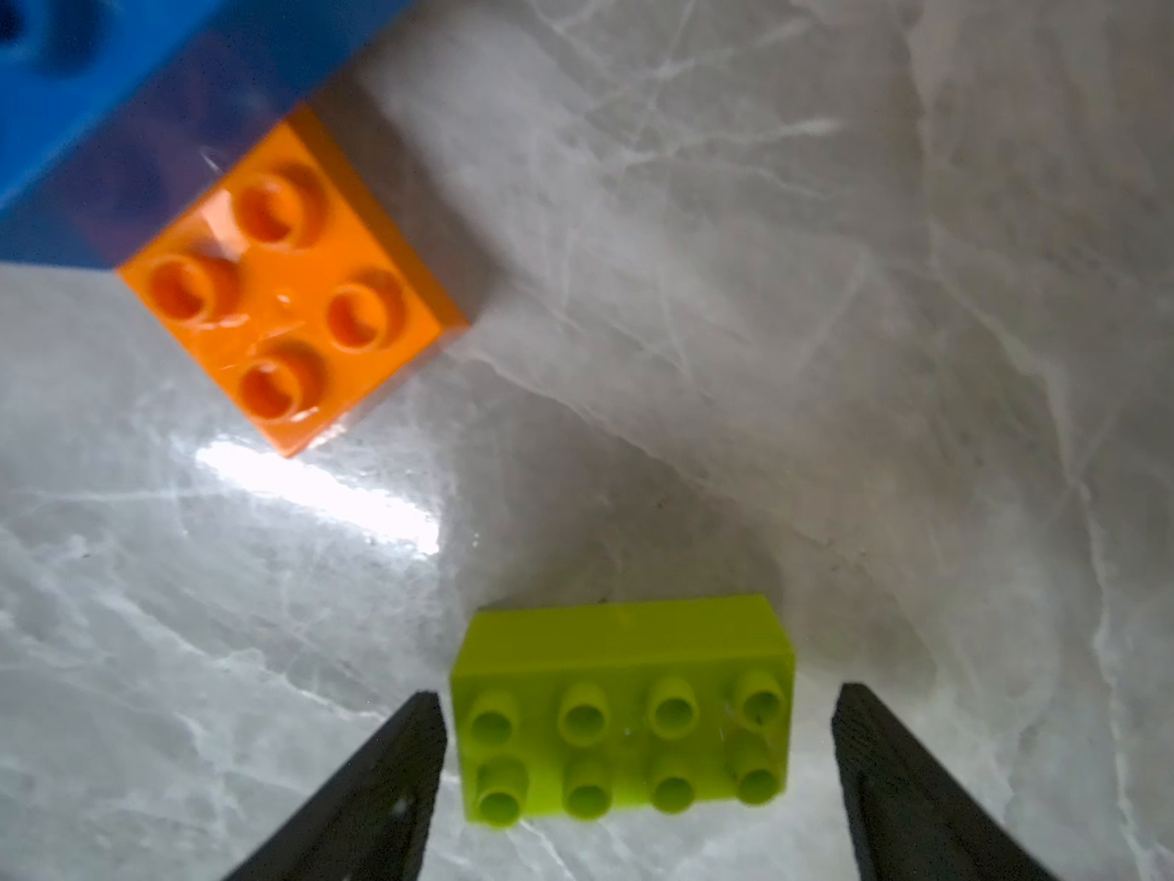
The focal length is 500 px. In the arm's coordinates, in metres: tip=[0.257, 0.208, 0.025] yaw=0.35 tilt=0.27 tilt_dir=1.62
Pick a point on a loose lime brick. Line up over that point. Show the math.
Loose lime brick: pixel (623, 736)
Where the gripper would land: (629, 720)
Gap right in the picture ≈ -0.001 m
Gap up in the picture ≈ -0.001 m
Picture right, in the arm's axes = (cos(yaw), sin(yaw)) = (cos(0.35), sin(0.35)) = (0.939, 0.343)
Picture up, in the arm's axes = (-sin(yaw), cos(yaw)) = (-0.343, 0.939)
Move = gap right · picture right + gap up · picture up = -0.001 · (0.939, 0.343) + (-0.001) · (-0.343, 0.939) = (-0.001, -0.001) m
Goal = tip + move = (0.257, 0.208) + (-0.001, -0.001) = (0.256, 0.207) m
Distance to move = √((-0.001)² + (-0.001)²) = 0.001 m
Lined up already (within 0.02 m)? 0.001 < 0.02, so yes
